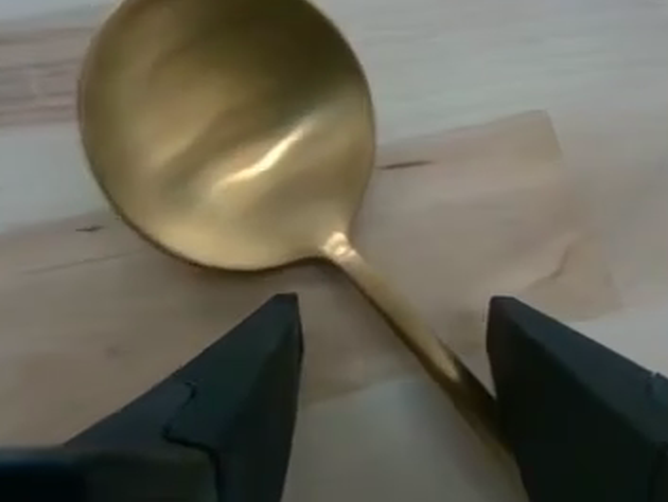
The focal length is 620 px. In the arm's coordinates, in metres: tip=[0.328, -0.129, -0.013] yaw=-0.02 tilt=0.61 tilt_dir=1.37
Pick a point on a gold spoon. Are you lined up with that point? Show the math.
Gold spoon: pixel (229, 116)
Going straight down, the gripper lands at: (395, 320)
Error right in the picture ≈ -0.030 m
Error up in the picture ≈ 0.033 m
Picture right, in the arm's axes = (cos(yaw), sin(yaw)) = (cos(-0.02), sin(-0.02)) = (1.000, -0.020)
Picture up, in the arm's axes = (-sin(yaw), cos(yaw)) = (0.020, 1.000)
Move = error right × picture right + error up × picture up = -0.030 × (1.000, -0.020) + 0.033 × (0.020, 1.000) = (-0.029, 0.034) m
New position = tip + move = (0.328, -0.129) + (-0.029, 0.034) = (0.299, -0.095) m
Distance to move = √((-0.029)² + 0.034²) = 0.045 m
Lined up (within 0.02 m)? 0.045 ≥ 0.02, so no
